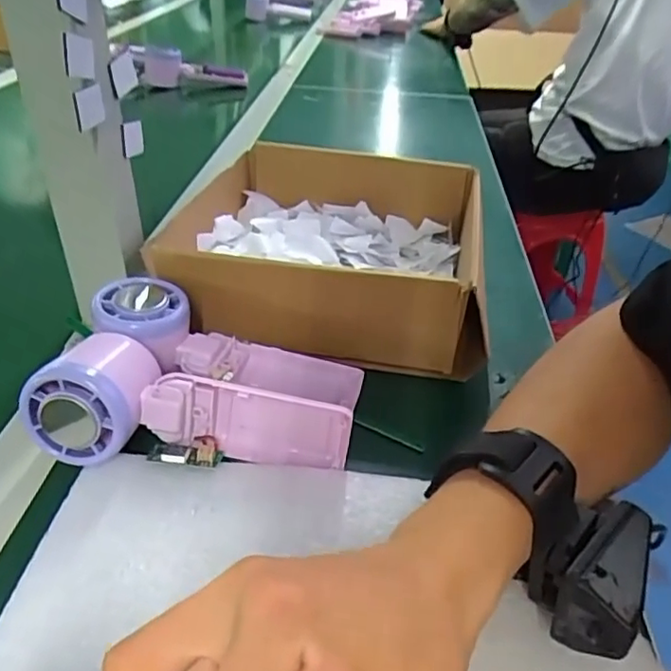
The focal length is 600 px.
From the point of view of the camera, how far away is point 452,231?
52.6cm

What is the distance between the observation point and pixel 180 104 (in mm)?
1010

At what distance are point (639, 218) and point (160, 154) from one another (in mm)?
1827

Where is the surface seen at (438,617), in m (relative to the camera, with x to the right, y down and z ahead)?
(0.034, 0.092, 0.196)

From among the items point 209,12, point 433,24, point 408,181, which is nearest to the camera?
point 408,181

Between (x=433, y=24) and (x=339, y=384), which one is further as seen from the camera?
(x=433, y=24)

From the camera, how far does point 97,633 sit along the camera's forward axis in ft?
0.803

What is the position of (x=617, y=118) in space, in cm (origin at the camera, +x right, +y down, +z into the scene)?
(55.2, -42.4, 117.4)

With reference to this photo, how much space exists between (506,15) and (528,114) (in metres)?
0.242

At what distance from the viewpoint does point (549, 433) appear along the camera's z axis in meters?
0.286

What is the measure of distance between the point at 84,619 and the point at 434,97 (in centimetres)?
87.4

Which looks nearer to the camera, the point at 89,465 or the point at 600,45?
the point at 89,465

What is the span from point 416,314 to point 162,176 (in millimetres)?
1008

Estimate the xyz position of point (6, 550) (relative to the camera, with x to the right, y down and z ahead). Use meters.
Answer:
(-0.154, 0.101, 0.281)

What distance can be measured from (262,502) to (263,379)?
0.101 meters

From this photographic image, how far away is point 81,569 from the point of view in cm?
27.0

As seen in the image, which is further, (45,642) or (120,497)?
(120,497)

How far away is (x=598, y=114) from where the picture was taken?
1.159 meters

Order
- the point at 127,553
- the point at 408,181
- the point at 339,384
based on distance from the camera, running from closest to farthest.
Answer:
the point at 127,553
the point at 339,384
the point at 408,181

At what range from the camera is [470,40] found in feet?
3.949

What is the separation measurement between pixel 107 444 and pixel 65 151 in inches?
6.91

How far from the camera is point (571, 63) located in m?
1.107

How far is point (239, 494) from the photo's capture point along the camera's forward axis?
0.304 m
